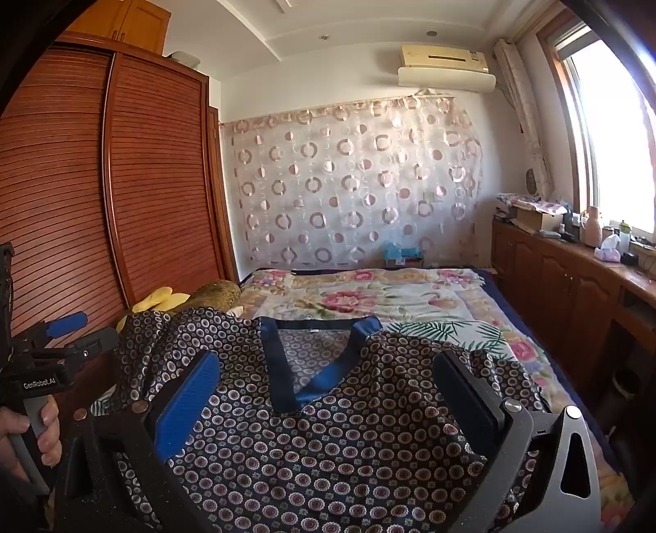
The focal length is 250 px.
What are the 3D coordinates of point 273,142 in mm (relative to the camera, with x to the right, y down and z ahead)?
(-450, -1152, 1878)

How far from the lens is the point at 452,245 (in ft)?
6.15

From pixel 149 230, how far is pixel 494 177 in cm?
232.0

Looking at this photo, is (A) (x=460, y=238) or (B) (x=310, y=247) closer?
(A) (x=460, y=238)

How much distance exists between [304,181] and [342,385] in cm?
190.7

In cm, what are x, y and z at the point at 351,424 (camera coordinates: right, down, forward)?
(2.7, 15.9, 24.5)

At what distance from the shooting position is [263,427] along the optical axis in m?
0.25

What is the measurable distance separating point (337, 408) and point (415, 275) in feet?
3.93

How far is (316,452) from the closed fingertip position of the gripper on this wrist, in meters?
0.16

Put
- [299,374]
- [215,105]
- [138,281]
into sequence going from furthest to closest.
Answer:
1. [215,105]
2. [138,281]
3. [299,374]

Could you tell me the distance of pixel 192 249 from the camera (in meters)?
1.12

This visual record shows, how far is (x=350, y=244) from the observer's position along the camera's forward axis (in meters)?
2.07

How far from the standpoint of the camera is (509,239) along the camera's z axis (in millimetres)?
1490

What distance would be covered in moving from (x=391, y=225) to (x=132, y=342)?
1922 millimetres

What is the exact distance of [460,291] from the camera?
1.12m

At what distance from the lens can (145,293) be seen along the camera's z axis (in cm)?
81.2

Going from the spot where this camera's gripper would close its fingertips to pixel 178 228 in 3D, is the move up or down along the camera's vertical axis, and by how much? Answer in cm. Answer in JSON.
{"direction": "up", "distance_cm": 27.0}

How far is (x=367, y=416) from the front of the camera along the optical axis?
0.25m

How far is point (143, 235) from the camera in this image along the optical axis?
80.6cm

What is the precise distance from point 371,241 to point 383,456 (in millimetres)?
1917

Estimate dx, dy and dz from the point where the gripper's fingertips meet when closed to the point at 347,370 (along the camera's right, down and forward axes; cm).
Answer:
(2.7, 9.2, 21.1)

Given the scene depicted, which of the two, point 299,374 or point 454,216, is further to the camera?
point 454,216

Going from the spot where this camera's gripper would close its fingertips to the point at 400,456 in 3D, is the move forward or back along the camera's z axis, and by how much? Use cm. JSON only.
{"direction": "forward", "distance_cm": 6.7}

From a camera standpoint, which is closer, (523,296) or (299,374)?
(299,374)

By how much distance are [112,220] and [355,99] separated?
6.153 ft

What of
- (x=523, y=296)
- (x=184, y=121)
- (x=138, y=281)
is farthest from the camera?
(x=523, y=296)

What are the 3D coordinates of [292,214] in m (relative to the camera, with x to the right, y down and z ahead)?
(-0.295, -0.545, 2.071)
